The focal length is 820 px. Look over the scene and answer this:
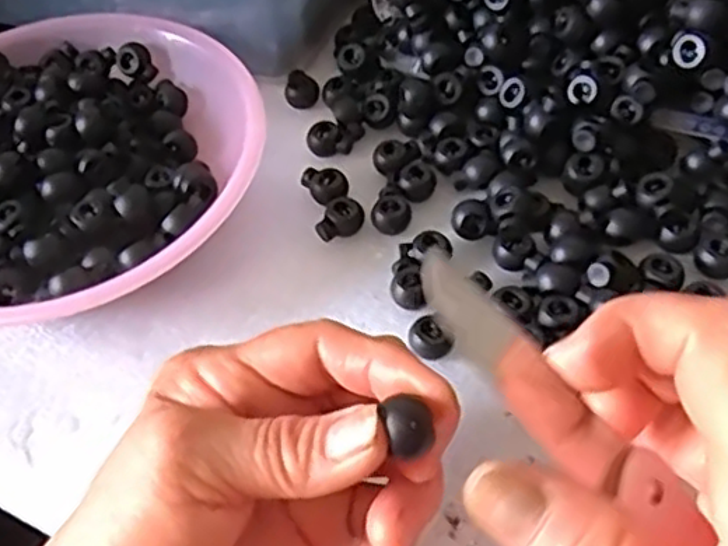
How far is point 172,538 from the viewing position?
22.7cm

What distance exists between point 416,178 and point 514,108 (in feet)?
0.18

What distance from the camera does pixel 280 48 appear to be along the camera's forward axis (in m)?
0.42

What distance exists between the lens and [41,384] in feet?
1.09

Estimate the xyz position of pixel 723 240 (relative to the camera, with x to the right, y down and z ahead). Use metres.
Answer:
(0.147, -0.014, 0.344)

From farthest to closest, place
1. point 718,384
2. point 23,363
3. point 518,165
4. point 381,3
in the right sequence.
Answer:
1. point 381,3
2. point 518,165
3. point 23,363
4. point 718,384

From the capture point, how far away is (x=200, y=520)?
0.23 meters

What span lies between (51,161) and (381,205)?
0.15 meters

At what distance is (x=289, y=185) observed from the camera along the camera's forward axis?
0.38m

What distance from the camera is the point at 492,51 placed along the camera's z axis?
0.39 metres

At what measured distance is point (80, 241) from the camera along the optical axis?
0.35 meters

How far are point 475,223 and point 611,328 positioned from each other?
0.17m

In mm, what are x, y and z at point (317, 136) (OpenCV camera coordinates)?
(-23, -67, 398)

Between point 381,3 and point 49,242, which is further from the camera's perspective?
point 381,3

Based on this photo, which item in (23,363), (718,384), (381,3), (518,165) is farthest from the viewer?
(381,3)

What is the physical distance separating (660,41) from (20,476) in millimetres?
326

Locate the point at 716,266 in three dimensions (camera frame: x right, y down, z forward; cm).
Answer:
(14.3, -0.3, 34.3)

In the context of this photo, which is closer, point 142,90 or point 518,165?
point 518,165

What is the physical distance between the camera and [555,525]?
187 mm

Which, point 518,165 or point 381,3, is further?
point 381,3

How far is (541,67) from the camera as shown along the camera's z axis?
0.40 m

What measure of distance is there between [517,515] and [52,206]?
0.26 meters

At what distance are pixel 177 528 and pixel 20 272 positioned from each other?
16.3 cm
